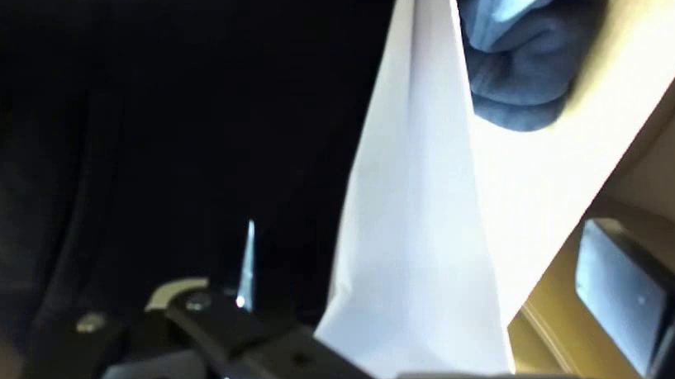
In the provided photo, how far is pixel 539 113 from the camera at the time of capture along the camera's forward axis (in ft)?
1.146

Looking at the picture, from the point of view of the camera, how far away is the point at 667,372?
0.092m

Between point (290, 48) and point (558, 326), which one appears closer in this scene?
point (290, 48)

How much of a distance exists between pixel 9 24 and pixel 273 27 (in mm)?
110

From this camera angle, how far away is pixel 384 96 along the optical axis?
23.3 cm

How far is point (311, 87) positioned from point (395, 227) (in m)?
0.117

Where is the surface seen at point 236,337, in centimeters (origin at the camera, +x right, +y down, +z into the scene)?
(-1.7, 2.5, 10.1)

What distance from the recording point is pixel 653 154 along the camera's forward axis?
3.466 feet

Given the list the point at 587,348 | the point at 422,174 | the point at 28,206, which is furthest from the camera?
the point at 587,348

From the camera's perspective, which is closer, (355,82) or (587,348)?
(355,82)

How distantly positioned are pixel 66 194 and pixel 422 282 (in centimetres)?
15.9

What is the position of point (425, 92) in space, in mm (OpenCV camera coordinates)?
(35, -38, 241)

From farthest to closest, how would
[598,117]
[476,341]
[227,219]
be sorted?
[598,117] > [227,219] > [476,341]

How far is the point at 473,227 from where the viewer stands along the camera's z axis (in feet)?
0.663

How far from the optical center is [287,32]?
0.926 ft

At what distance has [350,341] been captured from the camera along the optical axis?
6.93 inches

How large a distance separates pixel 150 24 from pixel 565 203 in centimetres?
25.8

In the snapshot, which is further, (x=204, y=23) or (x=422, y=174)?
(x=204, y=23)

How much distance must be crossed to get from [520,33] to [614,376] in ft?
1.557

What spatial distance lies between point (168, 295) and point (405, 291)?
0.511ft

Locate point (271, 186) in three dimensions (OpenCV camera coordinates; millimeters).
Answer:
(-34, -2, 306)

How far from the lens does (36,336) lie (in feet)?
0.974

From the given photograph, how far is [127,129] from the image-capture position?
25.4 cm
